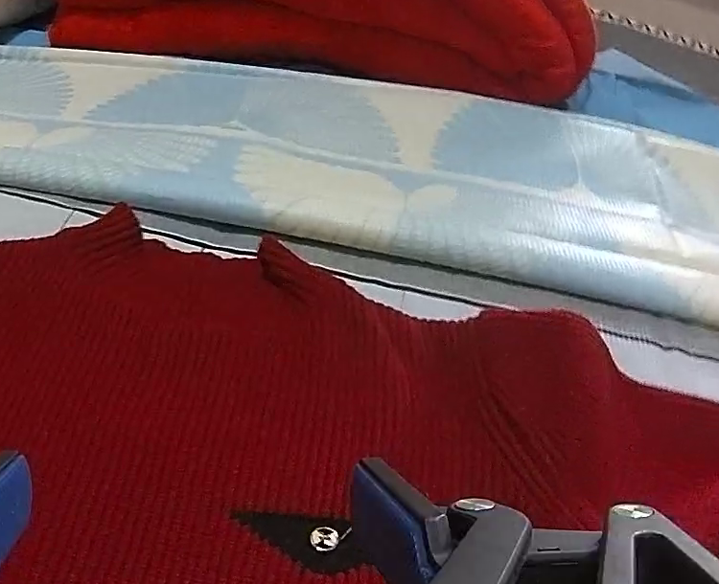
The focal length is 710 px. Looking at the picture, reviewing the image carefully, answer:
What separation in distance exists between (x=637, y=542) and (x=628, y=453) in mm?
299

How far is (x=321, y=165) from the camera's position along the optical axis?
0.560m

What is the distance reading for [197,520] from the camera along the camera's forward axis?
296mm

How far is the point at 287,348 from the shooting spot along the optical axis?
1.269 feet

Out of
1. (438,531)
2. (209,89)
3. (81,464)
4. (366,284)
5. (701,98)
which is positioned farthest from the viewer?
(701,98)

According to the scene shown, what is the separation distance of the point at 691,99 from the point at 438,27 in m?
0.398

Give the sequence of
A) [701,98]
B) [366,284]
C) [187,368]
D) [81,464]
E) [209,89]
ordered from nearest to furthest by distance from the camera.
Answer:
[81,464] → [187,368] → [366,284] → [209,89] → [701,98]

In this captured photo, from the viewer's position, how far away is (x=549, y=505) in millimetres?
325

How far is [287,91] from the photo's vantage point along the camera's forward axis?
65.1cm

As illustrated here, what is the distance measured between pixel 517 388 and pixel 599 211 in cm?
25.9

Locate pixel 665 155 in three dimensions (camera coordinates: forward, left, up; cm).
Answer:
(66.1, -31.0, 13.2)

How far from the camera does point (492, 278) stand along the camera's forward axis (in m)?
0.492

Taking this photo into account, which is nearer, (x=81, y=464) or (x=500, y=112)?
(x=81, y=464)

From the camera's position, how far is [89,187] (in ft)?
1.612

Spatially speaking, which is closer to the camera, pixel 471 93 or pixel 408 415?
pixel 408 415

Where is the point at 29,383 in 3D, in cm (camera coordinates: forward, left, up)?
(33.2, 16.5, -4.7)

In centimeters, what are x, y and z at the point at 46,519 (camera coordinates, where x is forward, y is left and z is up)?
(27.9, 13.2, -10.0)

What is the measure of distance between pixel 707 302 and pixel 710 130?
0.369 meters

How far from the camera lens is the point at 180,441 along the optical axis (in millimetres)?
327

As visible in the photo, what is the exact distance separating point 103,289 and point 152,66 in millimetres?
367

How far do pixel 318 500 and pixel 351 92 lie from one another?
44.6cm

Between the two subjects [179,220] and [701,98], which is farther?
[701,98]

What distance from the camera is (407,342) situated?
40.3cm
